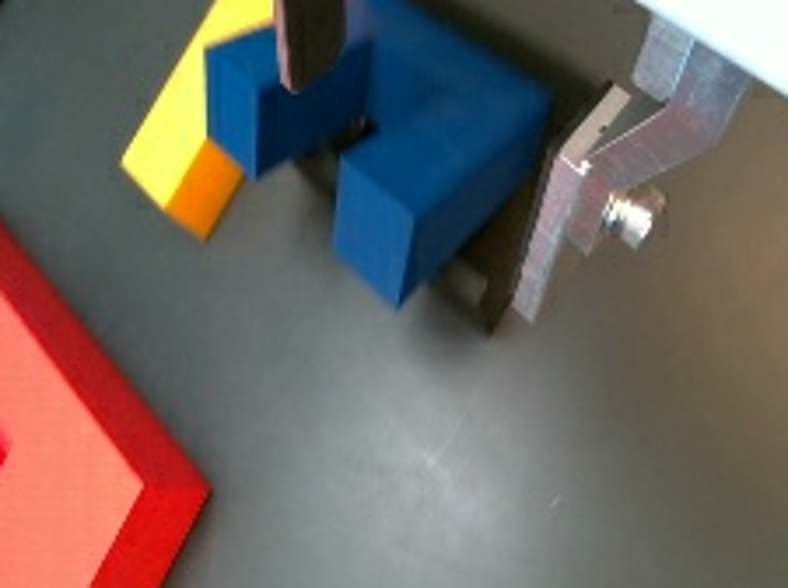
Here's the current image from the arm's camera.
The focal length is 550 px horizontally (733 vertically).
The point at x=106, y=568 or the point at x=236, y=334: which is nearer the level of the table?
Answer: the point at x=236, y=334
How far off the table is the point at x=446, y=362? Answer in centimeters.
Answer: 0.0 cm
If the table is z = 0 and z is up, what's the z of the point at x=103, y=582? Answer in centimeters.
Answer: 4.7 cm
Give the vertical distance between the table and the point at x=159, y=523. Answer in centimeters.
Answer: 3.1 cm
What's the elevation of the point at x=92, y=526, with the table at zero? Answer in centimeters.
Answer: 5.4 cm
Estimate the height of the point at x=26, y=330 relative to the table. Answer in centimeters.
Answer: 5.4 cm
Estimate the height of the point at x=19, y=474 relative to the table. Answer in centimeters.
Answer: 5.4 cm
